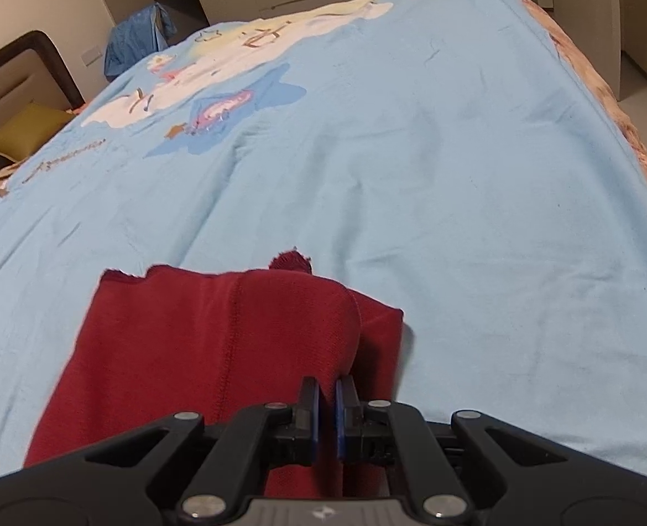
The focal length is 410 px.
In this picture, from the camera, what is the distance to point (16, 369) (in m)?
0.35

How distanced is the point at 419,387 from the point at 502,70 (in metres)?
0.38

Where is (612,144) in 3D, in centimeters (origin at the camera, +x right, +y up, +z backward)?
(22.1, 9.5, -24.9)

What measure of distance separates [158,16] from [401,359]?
9.082 feet

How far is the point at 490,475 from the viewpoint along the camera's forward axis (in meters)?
0.06

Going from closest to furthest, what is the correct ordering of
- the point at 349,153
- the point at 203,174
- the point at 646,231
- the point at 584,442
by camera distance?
the point at 584,442 → the point at 646,231 → the point at 349,153 → the point at 203,174

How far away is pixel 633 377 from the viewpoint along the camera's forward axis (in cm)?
16.2

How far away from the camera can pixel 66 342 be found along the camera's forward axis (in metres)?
0.34

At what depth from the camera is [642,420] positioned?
0.478 ft

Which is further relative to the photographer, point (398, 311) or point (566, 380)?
point (398, 311)

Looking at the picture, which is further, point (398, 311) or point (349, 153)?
point (349, 153)

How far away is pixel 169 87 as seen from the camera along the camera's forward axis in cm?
101.6

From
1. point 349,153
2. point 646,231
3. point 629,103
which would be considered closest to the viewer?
point 646,231

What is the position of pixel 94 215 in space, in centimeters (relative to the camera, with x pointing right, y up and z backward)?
(-33.5, 7.4, -53.5)

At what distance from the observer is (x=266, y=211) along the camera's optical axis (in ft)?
1.21

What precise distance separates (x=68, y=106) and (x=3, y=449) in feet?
7.17

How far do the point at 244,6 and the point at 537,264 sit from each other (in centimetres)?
284.1

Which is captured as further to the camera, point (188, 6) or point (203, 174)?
point (188, 6)

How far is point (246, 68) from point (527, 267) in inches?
31.13

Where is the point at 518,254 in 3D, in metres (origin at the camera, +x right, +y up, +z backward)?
(0.124, 0.007, -0.242)

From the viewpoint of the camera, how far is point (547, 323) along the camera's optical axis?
202 mm

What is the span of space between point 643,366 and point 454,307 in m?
0.12

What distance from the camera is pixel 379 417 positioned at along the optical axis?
0.321 feet
